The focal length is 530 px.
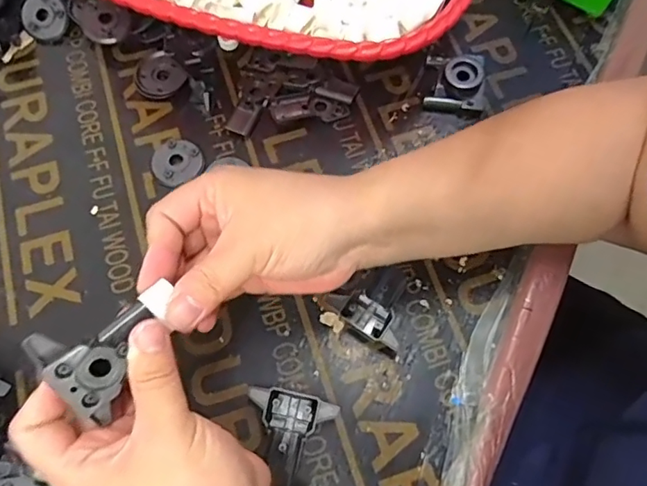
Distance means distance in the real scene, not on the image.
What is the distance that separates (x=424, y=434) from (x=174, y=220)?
21.3 cm

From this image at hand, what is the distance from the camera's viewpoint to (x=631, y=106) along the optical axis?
33.9 cm

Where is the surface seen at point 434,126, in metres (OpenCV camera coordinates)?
(0.091, -0.096, 0.431)

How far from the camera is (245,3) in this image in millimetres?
420

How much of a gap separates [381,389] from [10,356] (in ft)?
0.846

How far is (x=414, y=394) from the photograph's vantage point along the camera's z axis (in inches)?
14.13

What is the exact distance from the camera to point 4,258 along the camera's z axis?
391 millimetres

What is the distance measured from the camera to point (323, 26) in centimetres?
42.4

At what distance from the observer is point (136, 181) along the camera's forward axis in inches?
16.32

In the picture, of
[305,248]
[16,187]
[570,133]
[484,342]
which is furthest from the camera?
[16,187]

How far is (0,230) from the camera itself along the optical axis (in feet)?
1.308

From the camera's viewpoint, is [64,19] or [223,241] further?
[64,19]

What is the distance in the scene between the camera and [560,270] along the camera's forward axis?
0.379 meters

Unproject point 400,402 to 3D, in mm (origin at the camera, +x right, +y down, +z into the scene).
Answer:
(52, 108, 357)

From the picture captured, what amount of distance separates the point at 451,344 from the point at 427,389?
3.6 centimetres

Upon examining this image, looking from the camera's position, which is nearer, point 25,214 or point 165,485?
point 165,485

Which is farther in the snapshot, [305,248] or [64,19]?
[64,19]

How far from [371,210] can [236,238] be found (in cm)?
7.4

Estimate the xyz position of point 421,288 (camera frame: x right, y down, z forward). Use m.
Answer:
(0.071, 0.033, 0.385)

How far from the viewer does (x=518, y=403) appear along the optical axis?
1.163 ft

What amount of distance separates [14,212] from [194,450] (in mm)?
265

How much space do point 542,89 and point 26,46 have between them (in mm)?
447

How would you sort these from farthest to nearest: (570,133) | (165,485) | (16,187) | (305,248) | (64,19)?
(64,19), (16,187), (570,133), (305,248), (165,485)
